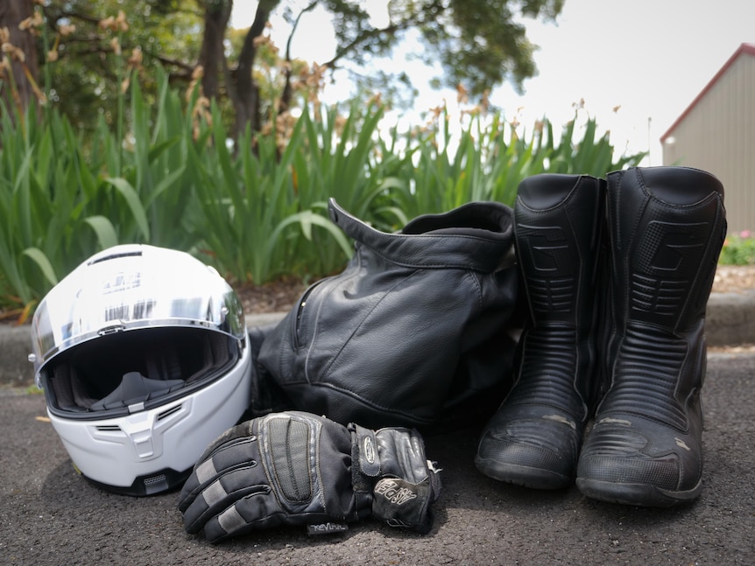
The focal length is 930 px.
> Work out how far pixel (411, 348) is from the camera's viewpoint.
942 millimetres
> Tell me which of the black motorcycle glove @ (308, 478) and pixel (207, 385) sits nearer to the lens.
the black motorcycle glove @ (308, 478)
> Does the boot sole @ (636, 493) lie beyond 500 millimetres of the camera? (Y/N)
Y
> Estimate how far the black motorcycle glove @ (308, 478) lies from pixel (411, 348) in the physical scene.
172 millimetres
